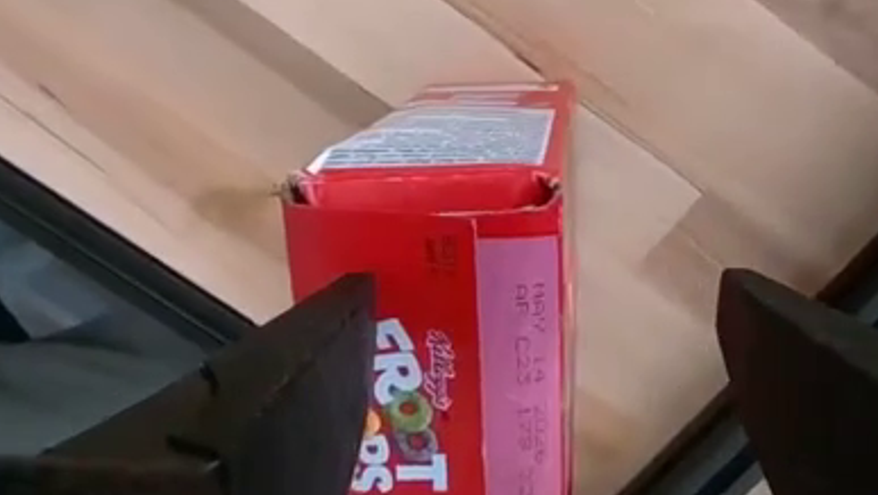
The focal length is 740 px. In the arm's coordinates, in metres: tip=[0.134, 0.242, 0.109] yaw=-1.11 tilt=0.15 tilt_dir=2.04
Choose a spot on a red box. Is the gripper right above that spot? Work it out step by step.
Red box: at (443, 309)
Going straight down, the gripper lands at: (557, 299)
Offset right in the image ≈ -0.017 m
Offset up in the image ≈ -0.002 m
Image right, in the arm's axes = (cos(yaw), sin(yaw)) = (cos(-1.11), sin(-1.11)) = (0.445, -0.896)
Image up, in the arm's axes = (-sin(yaw), cos(yaw)) = (0.896, 0.445)
Move = offset right × image right + offset up × image up = -0.017 × (0.445, -0.896) + (-0.002) × (0.896, 0.445) = (-0.009, 0.014) m
Goal = tip + move = (0.134, 0.242) + (-0.009, 0.014) = (0.125, 0.256) m
Length of the move = √((-0.009)² + 0.014²) = 0.017 m
Lined up (within 0.02 m)? 0.017 < 0.02, so yes
